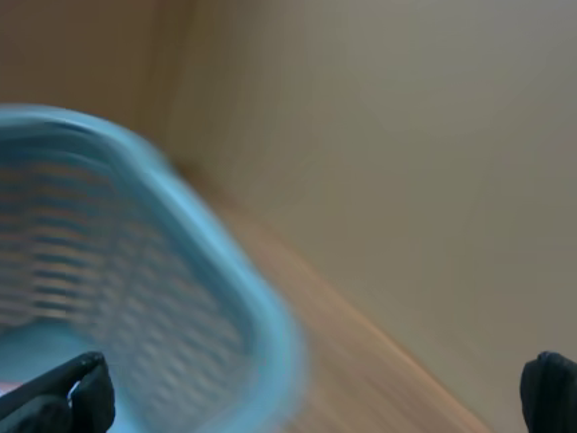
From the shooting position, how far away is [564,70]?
1.441 feet

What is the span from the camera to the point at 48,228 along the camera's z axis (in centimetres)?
42.0

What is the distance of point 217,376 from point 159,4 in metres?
0.513

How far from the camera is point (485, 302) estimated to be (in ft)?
1.900

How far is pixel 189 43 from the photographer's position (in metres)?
0.692

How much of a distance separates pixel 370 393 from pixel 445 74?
44.8 centimetres

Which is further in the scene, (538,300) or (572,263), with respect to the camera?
(538,300)

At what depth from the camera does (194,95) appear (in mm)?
772

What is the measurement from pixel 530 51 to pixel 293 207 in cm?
42.0

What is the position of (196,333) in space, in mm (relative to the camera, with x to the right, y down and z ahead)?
(-72, 92, 347)

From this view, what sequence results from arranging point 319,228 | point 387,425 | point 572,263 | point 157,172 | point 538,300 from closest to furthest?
point 157,172, point 572,263, point 538,300, point 387,425, point 319,228

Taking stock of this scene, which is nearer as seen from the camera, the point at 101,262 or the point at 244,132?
the point at 101,262

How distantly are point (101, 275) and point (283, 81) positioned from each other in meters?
0.397

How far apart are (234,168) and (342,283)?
0.285m

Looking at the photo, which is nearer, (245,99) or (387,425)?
(387,425)

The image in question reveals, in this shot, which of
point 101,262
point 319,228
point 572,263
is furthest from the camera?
point 319,228

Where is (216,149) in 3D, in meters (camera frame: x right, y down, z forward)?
(-0.132, -0.124, 0.820)

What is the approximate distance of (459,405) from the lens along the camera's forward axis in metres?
0.656

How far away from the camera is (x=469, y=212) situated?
0.553m

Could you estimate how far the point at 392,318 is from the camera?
0.690 m

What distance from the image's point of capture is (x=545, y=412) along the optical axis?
87 millimetres

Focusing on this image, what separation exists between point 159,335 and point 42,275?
0.154m

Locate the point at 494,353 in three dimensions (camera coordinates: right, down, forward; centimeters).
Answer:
(29.5, 19.6, 59.5)
